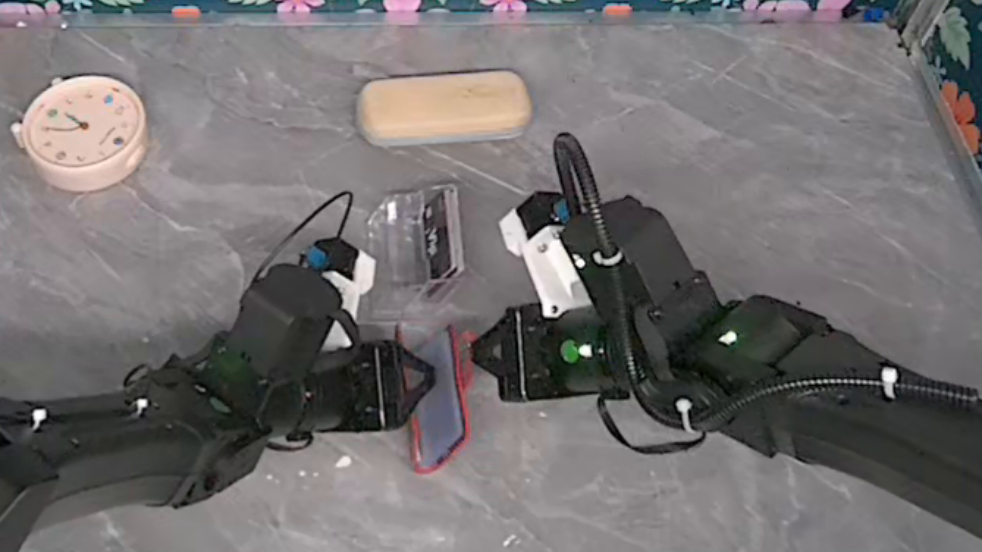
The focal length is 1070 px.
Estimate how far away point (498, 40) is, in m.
1.226
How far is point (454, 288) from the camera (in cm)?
96.3
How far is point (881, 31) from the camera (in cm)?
122.3
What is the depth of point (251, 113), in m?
1.152
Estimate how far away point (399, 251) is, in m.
1.033
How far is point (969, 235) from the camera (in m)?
1.049
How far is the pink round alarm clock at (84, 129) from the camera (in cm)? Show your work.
True size ≈ 12.6 cm
Opposite edges: (54, 180), (115, 78)
Size in the image = √((115 − 54)² + (180 − 78)²) = 119 px
Depth = focal length × true size ÷ size in the image = 1070 × 12.6 ÷ 119 = 113.3 cm
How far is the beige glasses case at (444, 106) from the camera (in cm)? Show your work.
True size ≈ 17.7 cm
Opposite edges: (358, 109), (531, 104)
Size in the image = √((531 − 358)² + (109 − 104)²) = 173 px
Depth = focal length × true size ÷ size in the image = 1070 × 17.7 ÷ 173 = 109.5 cm
